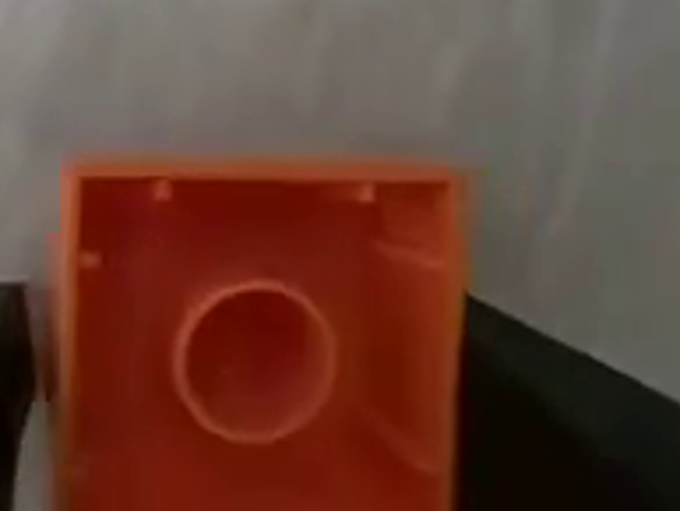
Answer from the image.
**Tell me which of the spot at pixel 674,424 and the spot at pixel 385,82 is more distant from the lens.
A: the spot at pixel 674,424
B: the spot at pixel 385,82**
B

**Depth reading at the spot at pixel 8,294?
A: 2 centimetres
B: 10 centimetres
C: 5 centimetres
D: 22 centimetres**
B

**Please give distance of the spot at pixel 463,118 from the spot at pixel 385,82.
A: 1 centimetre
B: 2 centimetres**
A

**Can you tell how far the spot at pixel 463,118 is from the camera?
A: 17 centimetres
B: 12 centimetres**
B

